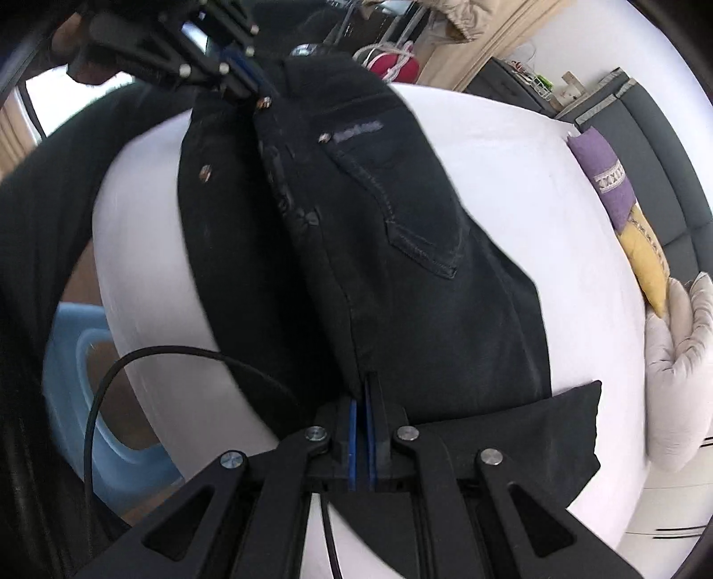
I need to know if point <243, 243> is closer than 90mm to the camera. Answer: nope
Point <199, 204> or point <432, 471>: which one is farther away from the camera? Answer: point <199, 204>
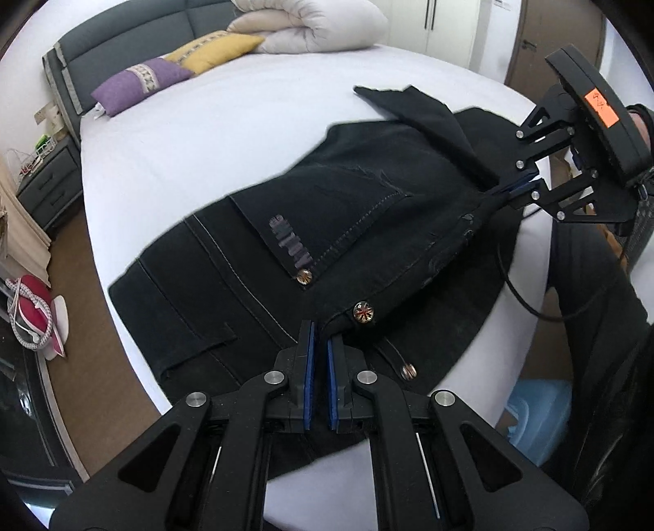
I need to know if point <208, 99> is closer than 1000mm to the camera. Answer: yep
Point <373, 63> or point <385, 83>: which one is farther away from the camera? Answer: point <373, 63>
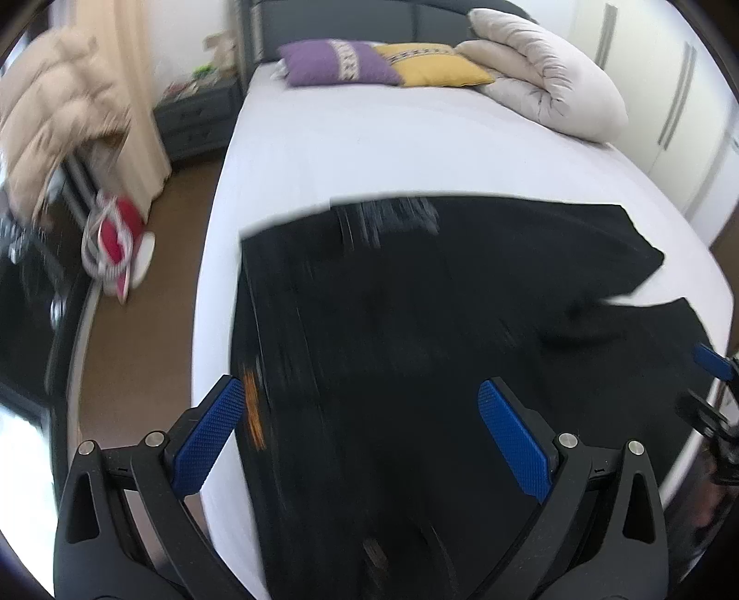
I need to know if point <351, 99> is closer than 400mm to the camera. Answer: nope
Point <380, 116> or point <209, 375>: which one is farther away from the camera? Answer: point <380, 116>
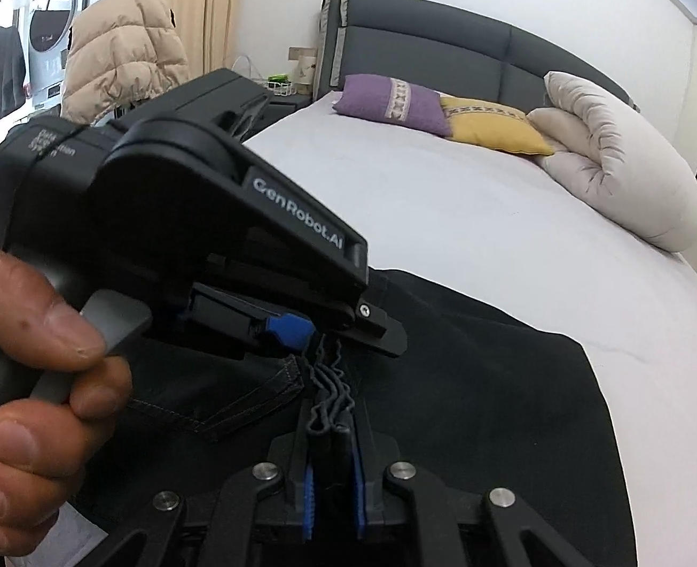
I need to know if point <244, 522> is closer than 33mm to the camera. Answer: nope
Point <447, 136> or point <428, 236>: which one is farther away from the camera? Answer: point <447, 136>
